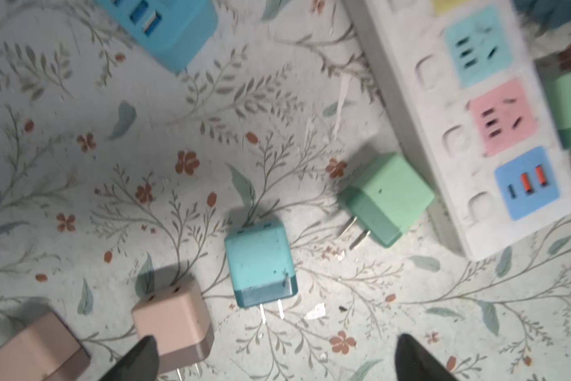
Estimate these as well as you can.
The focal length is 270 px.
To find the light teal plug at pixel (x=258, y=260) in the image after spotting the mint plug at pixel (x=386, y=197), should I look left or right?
left

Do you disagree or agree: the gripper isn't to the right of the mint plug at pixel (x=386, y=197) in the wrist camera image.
agree

